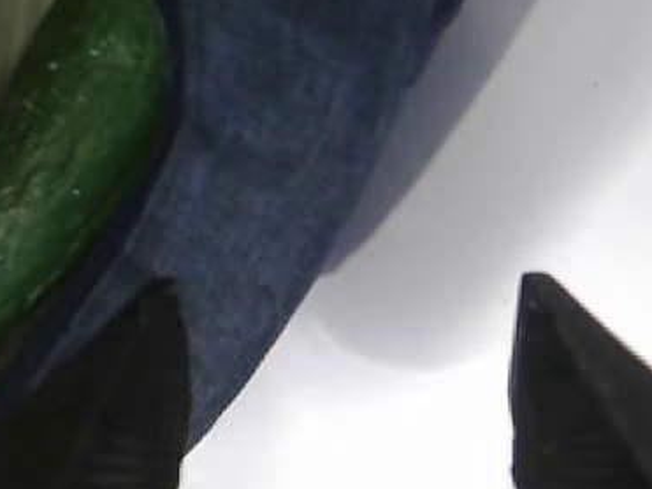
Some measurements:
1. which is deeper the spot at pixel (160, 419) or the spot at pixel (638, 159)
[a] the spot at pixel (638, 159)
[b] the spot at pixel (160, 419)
a
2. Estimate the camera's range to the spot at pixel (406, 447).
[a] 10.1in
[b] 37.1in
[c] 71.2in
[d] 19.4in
a
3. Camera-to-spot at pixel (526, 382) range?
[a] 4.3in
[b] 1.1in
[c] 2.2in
a
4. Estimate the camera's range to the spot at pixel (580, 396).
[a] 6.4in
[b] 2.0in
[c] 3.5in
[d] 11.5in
c
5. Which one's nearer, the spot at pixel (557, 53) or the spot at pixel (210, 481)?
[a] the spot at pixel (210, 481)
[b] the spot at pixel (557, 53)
b
